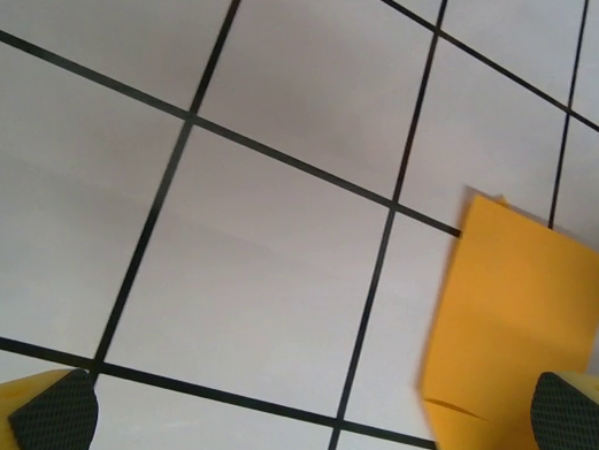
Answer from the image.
From the camera, how far is the white grid table seen at column 263, row 281 in inches? Format: JSON
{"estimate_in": 7}
Tell me whether pixel column 435, row 139 is closer to the camera than pixel column 190, row 155. Format: JSON
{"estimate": false}
I'd like the distance from the camera to pixel column 359, row 346. Measure in inches. Format: JSON
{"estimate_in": 8}
depth of pixel column 570, row 413
Measure in inches. Format: JSON
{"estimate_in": 3}
Which one is more distant from the lens: pixel column 509, row 395 or pixel column 173, row 159? Format: JSON
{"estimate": "pixel column 509, row 395"}
